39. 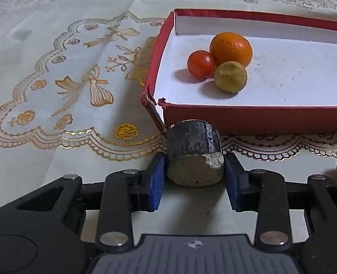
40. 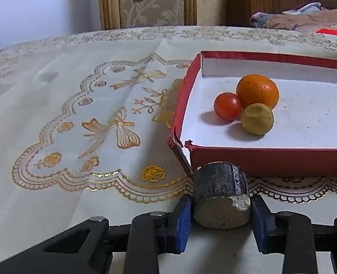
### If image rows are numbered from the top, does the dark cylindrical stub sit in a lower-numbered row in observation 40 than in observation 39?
No

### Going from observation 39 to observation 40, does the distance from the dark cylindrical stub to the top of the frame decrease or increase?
Increase

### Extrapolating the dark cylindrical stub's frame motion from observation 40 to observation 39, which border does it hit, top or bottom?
Top

